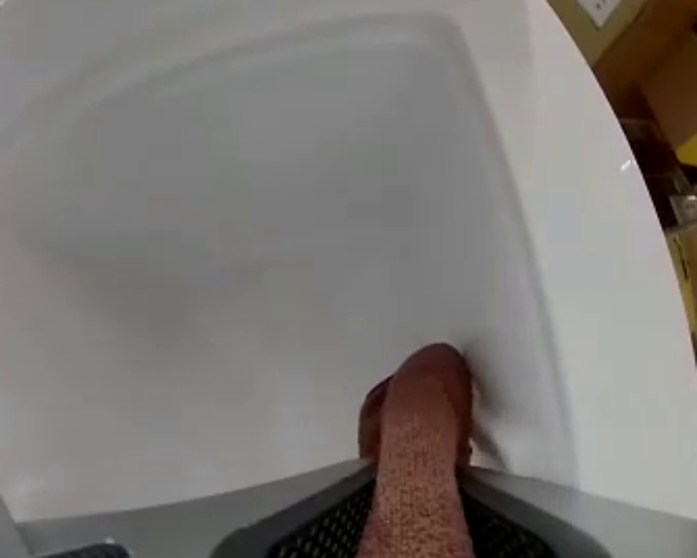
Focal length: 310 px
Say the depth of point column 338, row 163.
That's 6.2in.
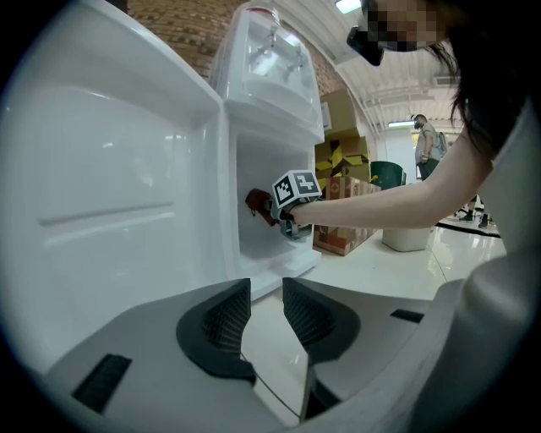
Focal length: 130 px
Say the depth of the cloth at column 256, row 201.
That's 16.1in.
